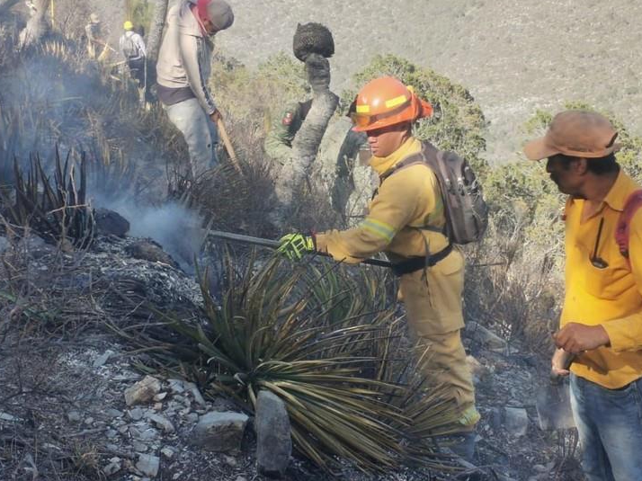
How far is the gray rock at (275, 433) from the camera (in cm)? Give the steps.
Endpoints: (269, 391), (275, 476)
True size: about 34.0 cm
Size in pixels = sqrt((275 - 269)^2 + (476 - 391)^2) = 85 px
Focal length: about 990 px
Depth = focal length * true size / size in pixels = 990 * 34.0 / 85 = 396.0 cm
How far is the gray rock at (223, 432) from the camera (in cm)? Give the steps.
Endpoints: (190, 432), (245, 432)
True size: about 22.4 cm
Size in pixels = 245 - 190 = 55 px
Depth = focal length * true size / size in pixels = 990 * 22.4 / 55 = 403.2 cm
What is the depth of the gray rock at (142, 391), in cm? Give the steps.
Endpoints: (123, 398), (161, 384)
True size: about 17.2 cm
Size in pixels = sqrt((161 - 123)^2 + (398 - 384)^2) = 40 px
Depth = focal length * true size / size in pixels = 990 * 17.2 / 40 = 425.7 cm
